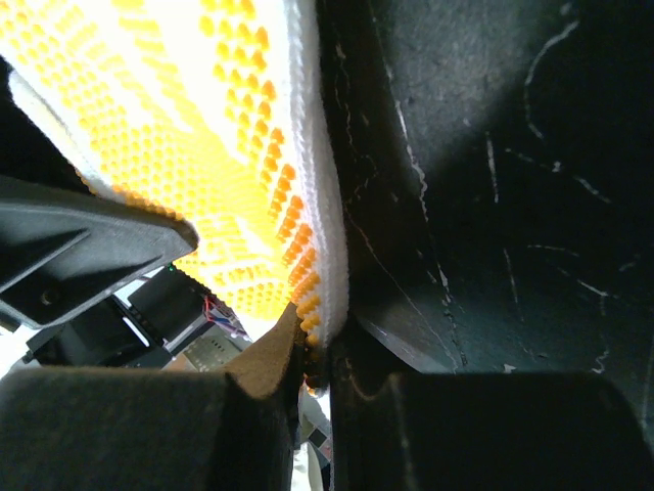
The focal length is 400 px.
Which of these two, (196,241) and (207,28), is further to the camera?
(196,241)

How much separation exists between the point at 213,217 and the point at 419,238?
7.6 centimetres

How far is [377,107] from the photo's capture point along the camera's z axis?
66 mm

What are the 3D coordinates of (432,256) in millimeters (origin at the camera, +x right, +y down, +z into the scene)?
(22, 1, 85)

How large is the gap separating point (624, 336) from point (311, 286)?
0.07m

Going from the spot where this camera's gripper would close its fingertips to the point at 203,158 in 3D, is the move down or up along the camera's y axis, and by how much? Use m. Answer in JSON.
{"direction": "up", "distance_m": 0.045}

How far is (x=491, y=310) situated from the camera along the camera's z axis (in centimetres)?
8.4

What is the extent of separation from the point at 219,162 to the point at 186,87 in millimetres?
20

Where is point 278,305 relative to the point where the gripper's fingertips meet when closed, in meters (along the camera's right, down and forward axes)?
(-0.016, 0.002, 0.005)

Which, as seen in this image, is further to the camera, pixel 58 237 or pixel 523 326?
pixel 58 237

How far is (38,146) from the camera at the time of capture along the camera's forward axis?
15.8 cm

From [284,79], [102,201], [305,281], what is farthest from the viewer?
[102,201]

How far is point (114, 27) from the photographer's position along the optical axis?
0.09m

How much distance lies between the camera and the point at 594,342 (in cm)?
6.8

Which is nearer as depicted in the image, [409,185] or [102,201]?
[409,185]

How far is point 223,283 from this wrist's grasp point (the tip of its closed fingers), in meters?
0.04

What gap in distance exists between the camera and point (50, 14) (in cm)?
9.9

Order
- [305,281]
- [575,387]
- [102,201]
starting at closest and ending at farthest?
[575,387], [305,281], [102,201]

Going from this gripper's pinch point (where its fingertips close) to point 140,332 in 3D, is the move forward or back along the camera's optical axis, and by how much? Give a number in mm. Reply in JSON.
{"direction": "forward", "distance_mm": 220}

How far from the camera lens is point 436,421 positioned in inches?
1.19

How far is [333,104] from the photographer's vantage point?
74mm

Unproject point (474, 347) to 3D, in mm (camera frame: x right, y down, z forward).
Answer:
(37, 24, 100)

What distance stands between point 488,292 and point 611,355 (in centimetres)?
2.2

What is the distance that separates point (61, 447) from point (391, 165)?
2.47 inches

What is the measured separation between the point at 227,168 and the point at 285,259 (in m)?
0.03

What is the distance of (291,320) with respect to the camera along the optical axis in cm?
11.3

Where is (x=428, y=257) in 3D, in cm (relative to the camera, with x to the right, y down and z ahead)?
(2.2, 0.2, 8.7)
